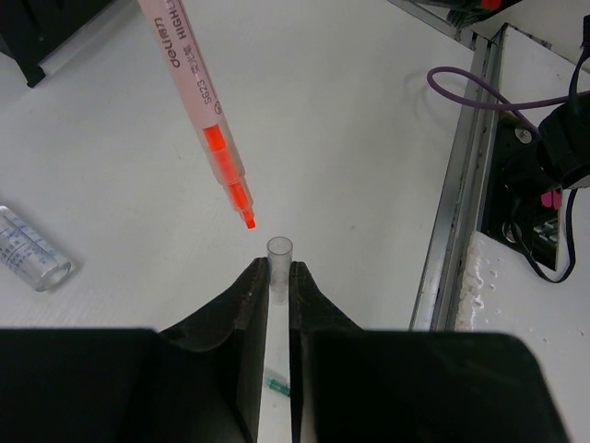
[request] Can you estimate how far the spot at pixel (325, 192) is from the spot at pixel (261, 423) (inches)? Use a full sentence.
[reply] The estimated distance from the spot at pixel (325, 192) to the spot at pixel (261, 423) is 9.2 inches.
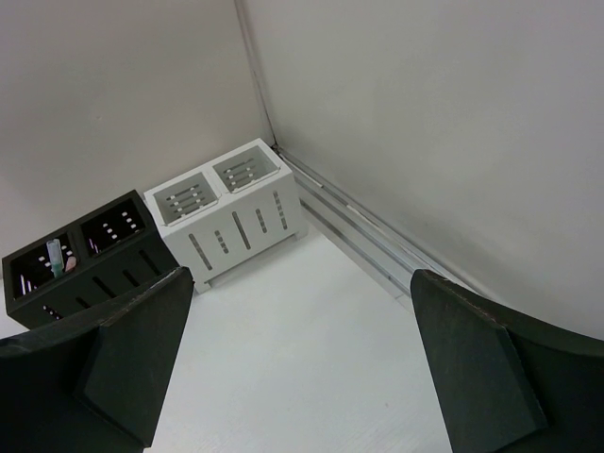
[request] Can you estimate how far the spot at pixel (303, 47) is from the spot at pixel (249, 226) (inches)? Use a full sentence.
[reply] The estimated distance from the spot at pixel (303, 47) to the spot at pixel (249, 226) is 11.0 inches.
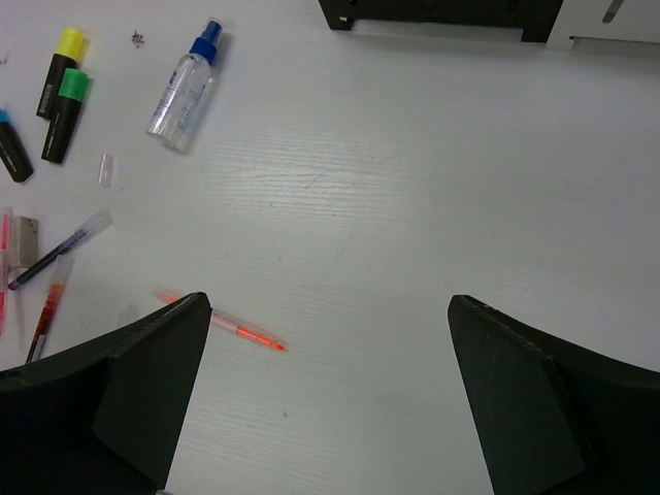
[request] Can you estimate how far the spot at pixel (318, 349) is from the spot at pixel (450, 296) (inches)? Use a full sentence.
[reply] The estimated distance from the spot at pixel (318, 349) to the spot at pixel (450, 296) is 4.6 inches.
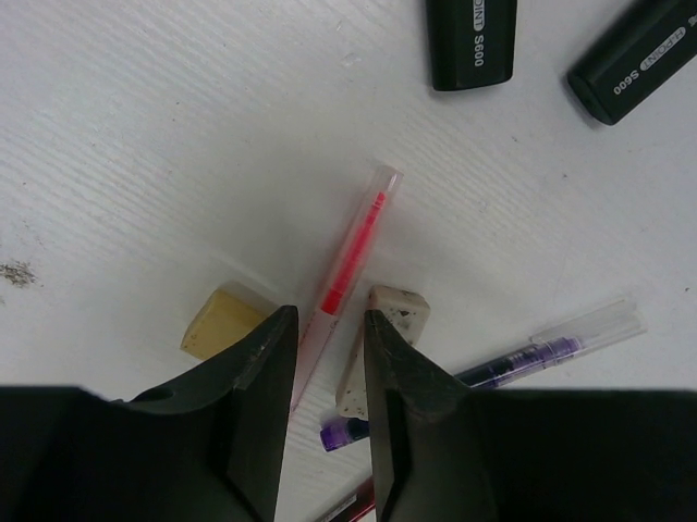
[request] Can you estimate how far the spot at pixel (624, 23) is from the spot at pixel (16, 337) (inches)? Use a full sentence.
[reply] The estimated distance from the spot at pixel (624, 23) to the spot at pixel (16, 337) is 8.6 inches.
